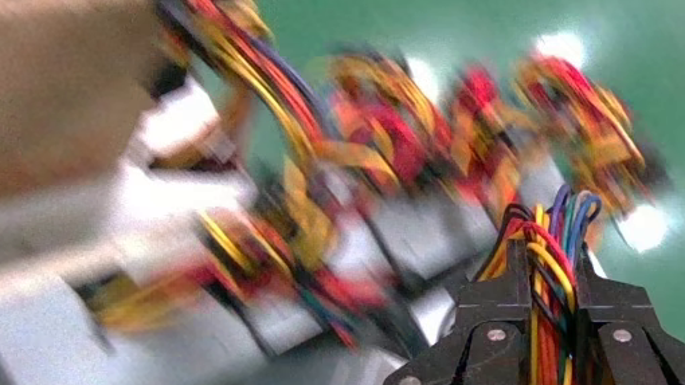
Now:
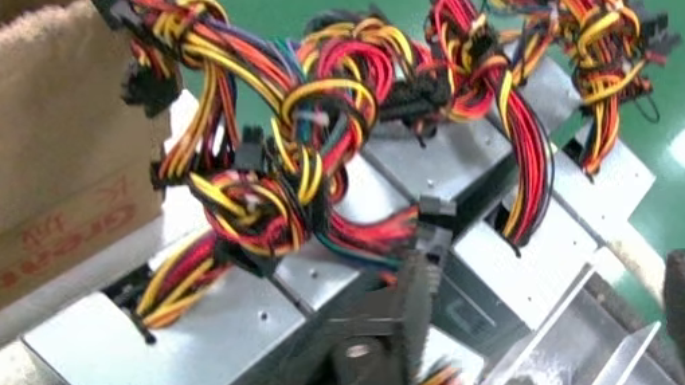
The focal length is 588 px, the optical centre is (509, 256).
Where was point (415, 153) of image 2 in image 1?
[406, 213]
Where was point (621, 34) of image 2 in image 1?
[622, 163]
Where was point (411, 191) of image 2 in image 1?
[392, 250]
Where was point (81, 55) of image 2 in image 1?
[107, 25]
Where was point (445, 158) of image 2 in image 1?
[430, 224]
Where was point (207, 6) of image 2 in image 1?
[253, 24]
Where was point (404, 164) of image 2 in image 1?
[394, 223]
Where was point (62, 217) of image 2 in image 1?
[21, 159]
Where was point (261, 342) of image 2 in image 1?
[212, 368]
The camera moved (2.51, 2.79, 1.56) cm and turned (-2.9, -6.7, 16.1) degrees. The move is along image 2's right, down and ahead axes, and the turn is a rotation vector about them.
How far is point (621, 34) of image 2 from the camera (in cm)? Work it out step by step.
Same point in image 1: (622, 163)
Lens distortion: small
Without the rotation = (622, 163) rotated by (2.9, 6.7, -16.1) degrees = (660, 91)
Disparity in y = 91 - 34 = 57 px
Pixels from centre = 91 - 256 = -165 px
Depth = (focal length · move down - pixels from centre · move ahead) / disparity = (588 · 2.79 - (-165) · 1.56) / 57 = (1640.52 - (-257.4)) / 57 = 1897.92 / 57 = 33.3 cm
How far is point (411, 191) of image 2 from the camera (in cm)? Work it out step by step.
Same point in image 1: (392, 250)
Lens distortion: small
Without the rotation = (392, 250) rotated by (2.9, 6.7, -16.1) degrees = (460, 244)
Disparity in y = 244 - 191 = 53 px
Pixels from centre = 244 - 256 = -12 px
Depth = (focal length · move down - pixels from centre · move ahead) / disparity = (588 · 2.79 - (-12) · 1.56) / 53 = (1640.52 - (-18.72)) / 53 = 1659.24 / 53 = 31.3 cm
